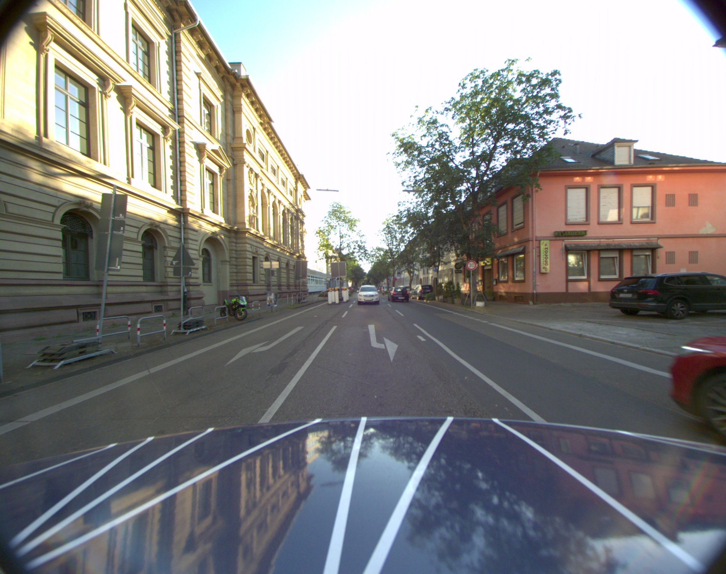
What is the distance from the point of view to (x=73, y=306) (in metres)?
8.59

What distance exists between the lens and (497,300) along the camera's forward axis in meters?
20.1

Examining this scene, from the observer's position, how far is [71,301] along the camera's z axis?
8.95 meters

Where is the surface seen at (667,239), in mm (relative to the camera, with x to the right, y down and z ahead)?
(18973, -3164, 15962)

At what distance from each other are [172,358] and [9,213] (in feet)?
21.5

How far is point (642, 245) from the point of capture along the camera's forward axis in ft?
52.0

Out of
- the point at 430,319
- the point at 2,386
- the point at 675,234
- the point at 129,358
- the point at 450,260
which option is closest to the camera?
the point at 2,386

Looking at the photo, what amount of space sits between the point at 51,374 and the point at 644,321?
17.2 metres

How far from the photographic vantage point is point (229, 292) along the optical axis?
18.1 metres

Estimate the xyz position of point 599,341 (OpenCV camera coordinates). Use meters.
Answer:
(6.51, 1.42, 7.06)

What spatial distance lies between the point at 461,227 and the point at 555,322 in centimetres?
830

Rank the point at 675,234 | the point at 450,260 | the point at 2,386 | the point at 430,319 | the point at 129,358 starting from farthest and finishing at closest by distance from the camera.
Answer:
1. the point at 450,260
2. the point at 675,234
3. the point at 430,319
4. the point at 129,358
5. the point at 2,386

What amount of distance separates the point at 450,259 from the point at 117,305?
29566mm

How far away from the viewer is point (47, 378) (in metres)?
4.85

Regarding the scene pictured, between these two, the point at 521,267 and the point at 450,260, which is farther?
the point at 450,260

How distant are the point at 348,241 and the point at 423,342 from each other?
108 ft

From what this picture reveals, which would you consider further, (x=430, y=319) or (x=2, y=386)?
(x=430, y=319)

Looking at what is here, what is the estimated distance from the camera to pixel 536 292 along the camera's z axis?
52.4 ft

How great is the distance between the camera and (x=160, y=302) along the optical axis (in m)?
12.3

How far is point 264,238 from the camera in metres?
21.2

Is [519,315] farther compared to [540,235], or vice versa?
[540,235]

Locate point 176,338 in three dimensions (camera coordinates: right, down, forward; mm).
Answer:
(-6271, 1614, 8507)

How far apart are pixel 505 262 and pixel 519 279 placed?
112 inches
